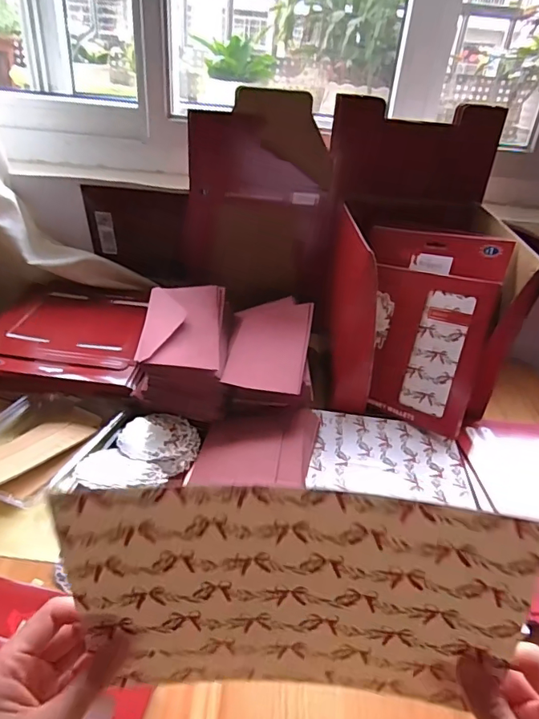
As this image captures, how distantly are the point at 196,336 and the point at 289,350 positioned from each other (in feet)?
0.385

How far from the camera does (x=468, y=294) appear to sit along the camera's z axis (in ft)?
1.869

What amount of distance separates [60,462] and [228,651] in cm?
30.1

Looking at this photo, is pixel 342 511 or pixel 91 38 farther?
pixel 91 38

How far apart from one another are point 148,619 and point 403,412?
1.339 feet

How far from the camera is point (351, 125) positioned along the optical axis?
2.211ft

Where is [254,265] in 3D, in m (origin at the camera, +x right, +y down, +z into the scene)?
(-0.025, -0.159, 0.831)

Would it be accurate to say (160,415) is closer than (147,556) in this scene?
No

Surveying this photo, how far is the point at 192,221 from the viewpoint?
2.472 ft

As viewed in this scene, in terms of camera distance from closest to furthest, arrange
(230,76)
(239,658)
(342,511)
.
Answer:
1. (342,511)
2. (239,658)
3. (230,76)

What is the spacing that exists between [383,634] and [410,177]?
603mm

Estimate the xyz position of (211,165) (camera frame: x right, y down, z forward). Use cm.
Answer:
(-8.4, -28.0, 71.1)

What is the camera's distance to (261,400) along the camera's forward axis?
61.3 centimetres

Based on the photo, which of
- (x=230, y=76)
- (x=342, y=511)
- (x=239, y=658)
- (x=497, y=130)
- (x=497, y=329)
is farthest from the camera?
(x=230, y=76)

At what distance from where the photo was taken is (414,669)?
1.024 feet

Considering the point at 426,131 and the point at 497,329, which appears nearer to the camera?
the point at 497,329

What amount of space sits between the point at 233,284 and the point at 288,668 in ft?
2.012

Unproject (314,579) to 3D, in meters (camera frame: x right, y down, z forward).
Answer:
(0.026, 0.129, 0.288)

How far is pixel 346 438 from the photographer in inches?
23.05

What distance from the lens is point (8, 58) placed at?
111.1 centimetres

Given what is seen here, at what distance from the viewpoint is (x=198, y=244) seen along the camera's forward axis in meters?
0.766

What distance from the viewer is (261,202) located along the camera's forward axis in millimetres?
762

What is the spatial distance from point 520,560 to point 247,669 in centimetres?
19.9
